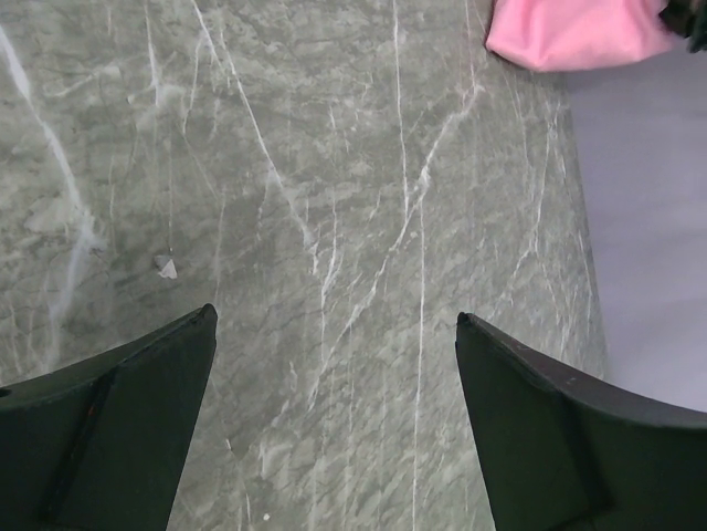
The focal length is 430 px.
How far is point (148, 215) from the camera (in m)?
0.22
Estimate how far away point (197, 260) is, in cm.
23.8
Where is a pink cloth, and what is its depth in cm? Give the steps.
Location: (544, 35)
Edge pixels: (488, 35), (669, 35)
Apparent size = 669 - 488 = 181 px
Real size: about 19.1 cm
Depth = focal length * real size / apparent size = 430 * 19.1 / 181 = 45.4 cm
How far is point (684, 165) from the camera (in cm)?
55.8
